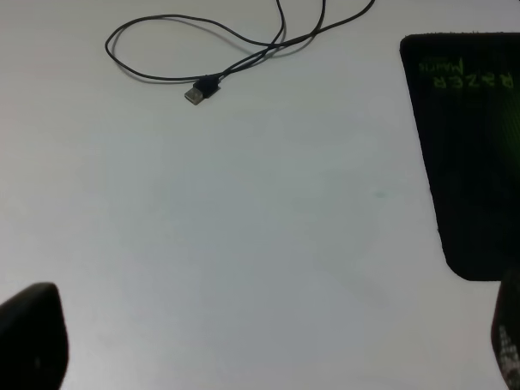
What lateral offset do the fingertips have to make up to be aligned with the USB plug at 198,91? Report lengths in centimeters. Roughly is fine. Just the number. Use signs: + is right.

-5

Compute the distance along the gripper's forward axis from the finger tips to the USB plug at 198,91. Report lengths in centimeters. Roughly is fine. Just the number.

35

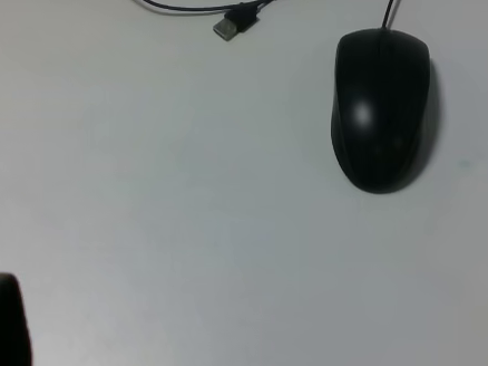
What lateral offset do the fingertips have to make up to be aligned with the USB plug at 234,21? Report lengths in centimeters. Roughly is fine. Just the number. Use signs: + is right.

-3

Compute the distance along the gripper's forward axis from the finger tips to the USB plug at 234,21. Report lengths in centimeters. Roughly is fine. Just the number.

35

